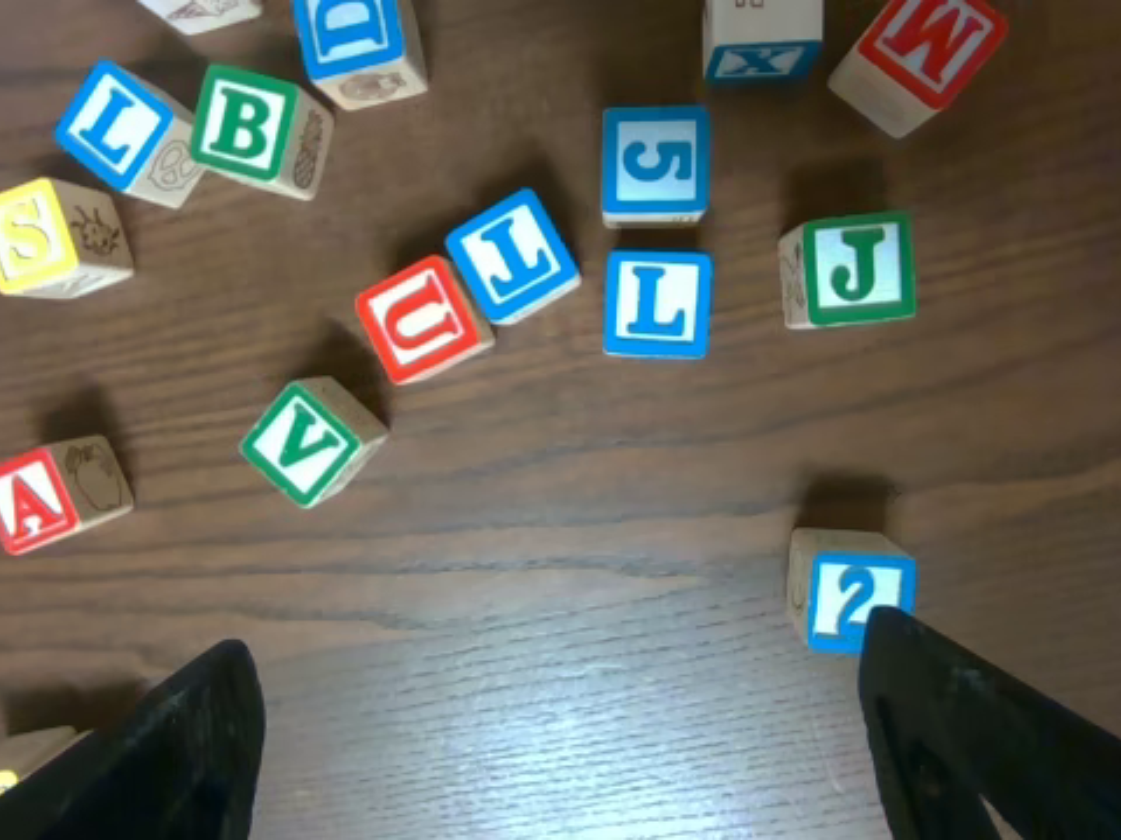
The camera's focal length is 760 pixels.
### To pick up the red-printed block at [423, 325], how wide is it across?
3.2 cm

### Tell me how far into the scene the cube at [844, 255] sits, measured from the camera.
21.2 cm

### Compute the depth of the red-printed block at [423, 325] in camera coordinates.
22.7 cm

